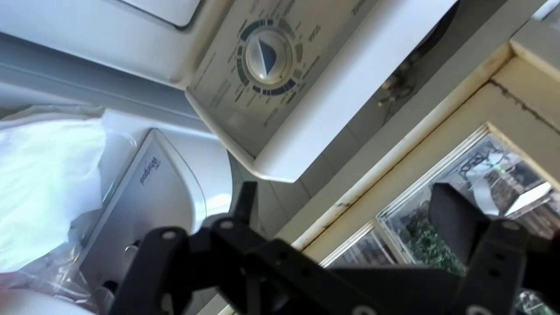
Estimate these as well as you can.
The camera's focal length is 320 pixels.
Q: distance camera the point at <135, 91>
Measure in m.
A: Roughly 0.499 meters from the viewpoint.
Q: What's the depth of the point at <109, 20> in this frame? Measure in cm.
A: About 39.7 centimeters from the camera.
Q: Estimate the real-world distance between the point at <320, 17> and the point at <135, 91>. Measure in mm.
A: approx 313 millimeters
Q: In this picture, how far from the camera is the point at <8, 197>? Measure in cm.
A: 46.3 centimeters, roughly.
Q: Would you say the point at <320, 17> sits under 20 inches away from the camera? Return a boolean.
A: True
